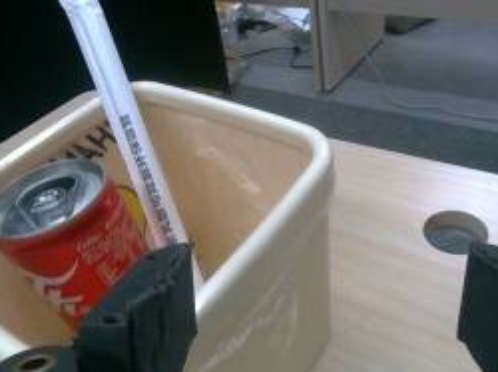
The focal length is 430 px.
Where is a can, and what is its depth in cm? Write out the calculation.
Position in the image: (60, 225)
Edge pixels: (25, 272), (116, 192)
Size in pixels = √((116 - 25)² + (272 - 192)²) = 121 px
Physical size ≈ 5.2 cm
Distance = focal length × physical size / size in pixels = 430 × 5.2 / 121 = 18.5 cm
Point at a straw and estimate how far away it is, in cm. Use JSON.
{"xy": [150, 195], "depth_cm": 24.7}
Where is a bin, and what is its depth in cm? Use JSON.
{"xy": [246, 160], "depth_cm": 25.0}
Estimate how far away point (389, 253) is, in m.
0.341
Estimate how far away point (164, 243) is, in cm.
25.1
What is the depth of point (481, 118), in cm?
152.6
